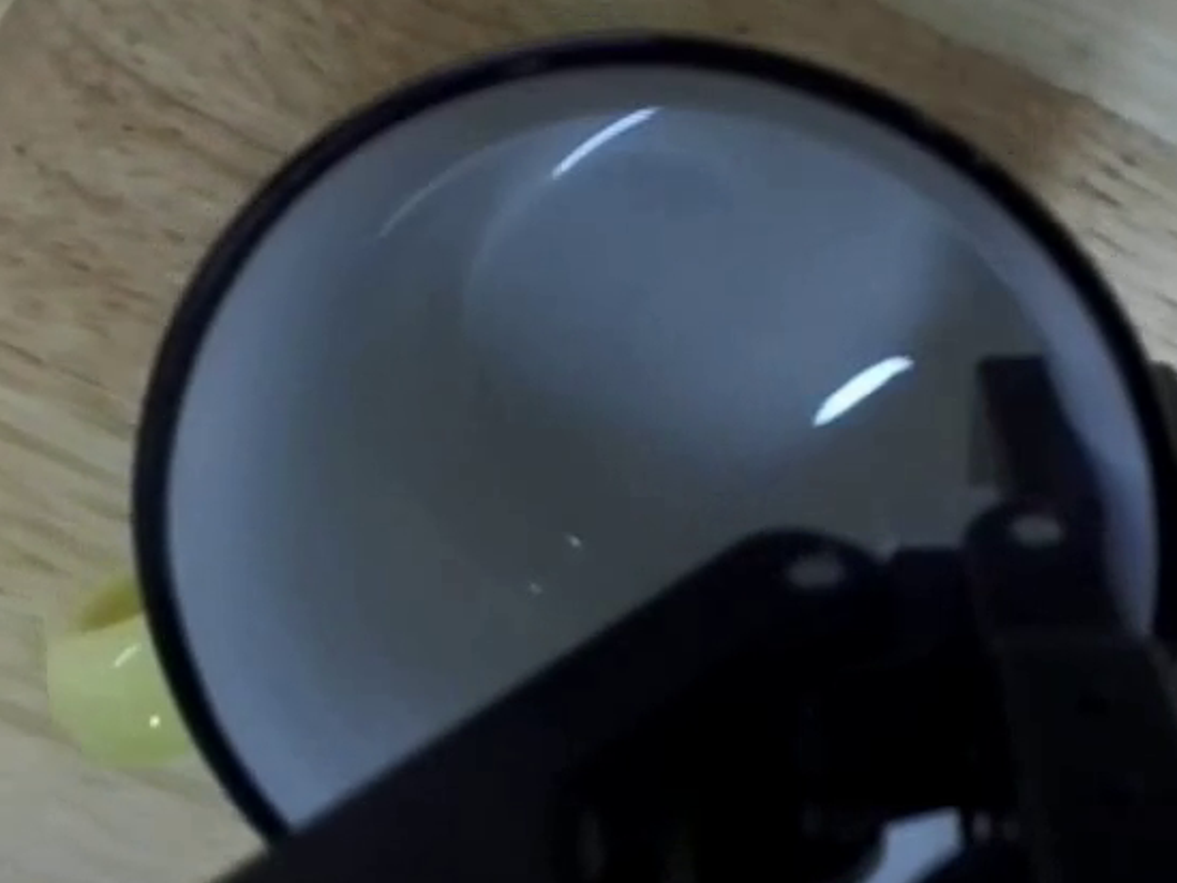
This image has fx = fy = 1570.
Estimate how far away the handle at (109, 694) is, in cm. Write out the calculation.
Actual span ~ 2.7 cm
Edge pixels: (79, 608), (136, 768)
Span in the image = sqrt((136 - 79)**2 + (768 - 608)**2) = 170 px
Depth = focal length * actual span / span in the image = 1570 * 2.7 / 170 = 24.9 cm
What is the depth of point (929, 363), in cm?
22.0
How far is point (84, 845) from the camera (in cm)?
25.4
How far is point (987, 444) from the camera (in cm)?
15.1
